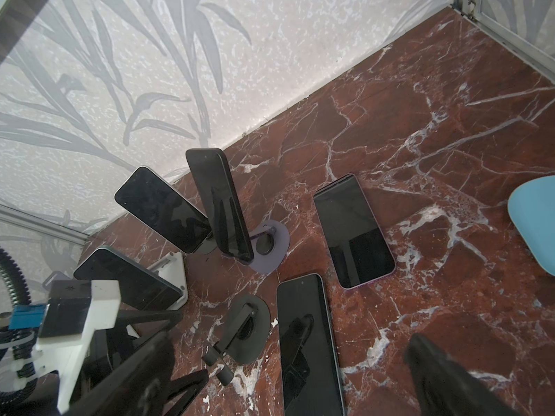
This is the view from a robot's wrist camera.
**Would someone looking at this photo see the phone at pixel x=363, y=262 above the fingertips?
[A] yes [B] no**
A

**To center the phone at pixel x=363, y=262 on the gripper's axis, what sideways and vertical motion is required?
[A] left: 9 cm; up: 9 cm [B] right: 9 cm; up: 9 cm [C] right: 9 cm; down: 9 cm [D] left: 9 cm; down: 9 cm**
C

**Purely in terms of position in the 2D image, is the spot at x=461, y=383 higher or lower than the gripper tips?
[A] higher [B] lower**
B

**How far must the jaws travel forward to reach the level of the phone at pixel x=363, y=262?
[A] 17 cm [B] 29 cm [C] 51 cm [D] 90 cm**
A

